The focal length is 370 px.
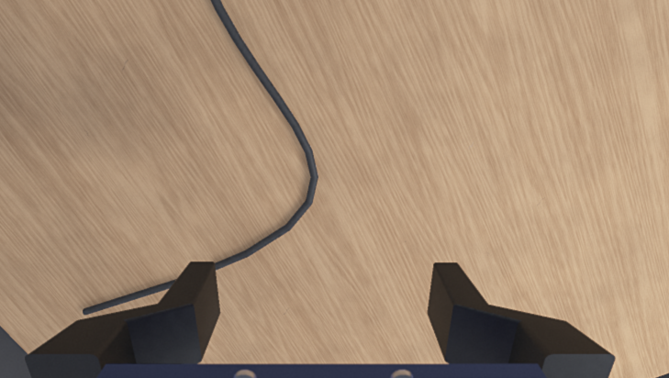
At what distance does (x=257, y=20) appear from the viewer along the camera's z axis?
0.686 ft

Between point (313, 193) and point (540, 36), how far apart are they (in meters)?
0.165

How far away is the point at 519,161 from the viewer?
24.4 centimetres

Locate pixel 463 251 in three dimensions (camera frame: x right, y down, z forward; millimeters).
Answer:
(92, 45, 266)

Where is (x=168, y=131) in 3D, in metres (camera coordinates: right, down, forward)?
(-0.104, -0.036, 0.230)

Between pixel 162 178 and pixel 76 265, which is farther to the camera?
pixel 76 265

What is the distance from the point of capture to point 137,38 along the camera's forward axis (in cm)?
21.1

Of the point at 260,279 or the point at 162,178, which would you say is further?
the point at 260,279

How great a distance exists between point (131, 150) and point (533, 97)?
0.832 ft

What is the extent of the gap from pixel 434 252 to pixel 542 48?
147mm

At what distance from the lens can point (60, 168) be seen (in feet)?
0.774

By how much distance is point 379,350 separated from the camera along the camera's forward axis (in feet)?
0.971

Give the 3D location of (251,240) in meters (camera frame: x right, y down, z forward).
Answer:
(-0.058, 0.036, 0.258)

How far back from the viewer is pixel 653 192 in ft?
0.834

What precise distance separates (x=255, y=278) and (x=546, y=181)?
0.694 feet

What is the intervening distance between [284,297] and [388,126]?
0.479 feet

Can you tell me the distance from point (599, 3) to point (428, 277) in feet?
0.655

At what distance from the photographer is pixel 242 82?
221mm

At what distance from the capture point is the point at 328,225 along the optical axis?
256mm

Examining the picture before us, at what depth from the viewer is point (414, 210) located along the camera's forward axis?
0.254 meters
